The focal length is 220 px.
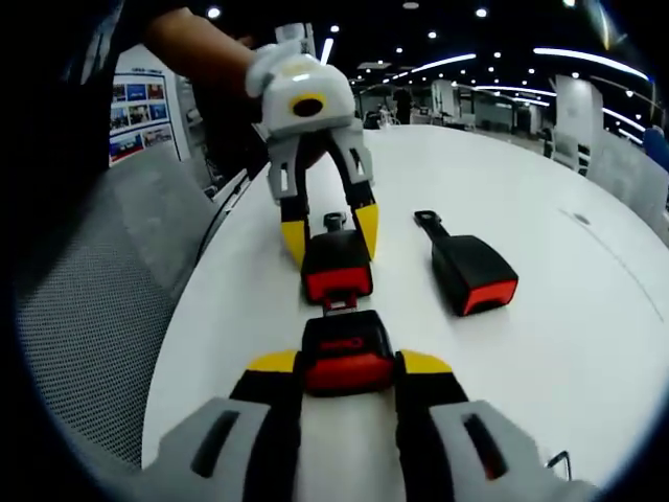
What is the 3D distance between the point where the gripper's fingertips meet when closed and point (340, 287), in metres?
0.049

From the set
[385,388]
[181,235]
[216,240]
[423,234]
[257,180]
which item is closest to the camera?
[385,388]

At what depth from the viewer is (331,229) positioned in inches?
9.51

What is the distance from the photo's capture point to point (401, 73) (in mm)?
4292

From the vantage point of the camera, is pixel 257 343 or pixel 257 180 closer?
pixel 257 343

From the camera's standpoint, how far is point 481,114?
12.343 ft

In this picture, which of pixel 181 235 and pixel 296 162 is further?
pixel 181 235

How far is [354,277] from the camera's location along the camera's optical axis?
0.152 m

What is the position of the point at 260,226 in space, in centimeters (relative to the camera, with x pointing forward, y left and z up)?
(29.1, 11.2, 4.0)

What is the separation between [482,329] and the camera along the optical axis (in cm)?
12.3

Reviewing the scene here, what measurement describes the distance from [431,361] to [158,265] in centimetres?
28.0

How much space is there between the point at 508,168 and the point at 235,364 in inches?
25.03

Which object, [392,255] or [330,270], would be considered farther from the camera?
[392,255]

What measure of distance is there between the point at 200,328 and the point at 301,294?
98mm

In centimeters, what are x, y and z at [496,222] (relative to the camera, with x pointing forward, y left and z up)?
(22.3, -19.3, 4.1)

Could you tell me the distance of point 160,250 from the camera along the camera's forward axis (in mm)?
202

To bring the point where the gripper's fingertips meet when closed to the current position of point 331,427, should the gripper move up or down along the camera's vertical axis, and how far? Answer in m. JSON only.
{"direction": "down", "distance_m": 0.031}

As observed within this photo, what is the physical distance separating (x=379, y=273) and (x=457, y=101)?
6098 millimetres

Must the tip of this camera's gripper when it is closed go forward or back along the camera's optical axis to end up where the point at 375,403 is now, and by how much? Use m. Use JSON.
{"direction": "back", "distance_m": 0.025}

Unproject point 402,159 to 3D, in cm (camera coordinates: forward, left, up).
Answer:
(48.9, -15.2, 23.5)

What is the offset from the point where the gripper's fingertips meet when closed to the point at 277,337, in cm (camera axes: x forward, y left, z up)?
(2.0, 4.9, 0.3)

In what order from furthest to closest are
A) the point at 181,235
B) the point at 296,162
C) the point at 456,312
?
the point at 181,235 → the point at 296,162 → the point at 456,312

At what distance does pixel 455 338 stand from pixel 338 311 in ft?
0.271

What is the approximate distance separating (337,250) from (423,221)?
0.119 metres

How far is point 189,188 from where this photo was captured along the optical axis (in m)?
0.286

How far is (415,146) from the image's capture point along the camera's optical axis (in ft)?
2.034

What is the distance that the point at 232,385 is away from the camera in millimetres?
115
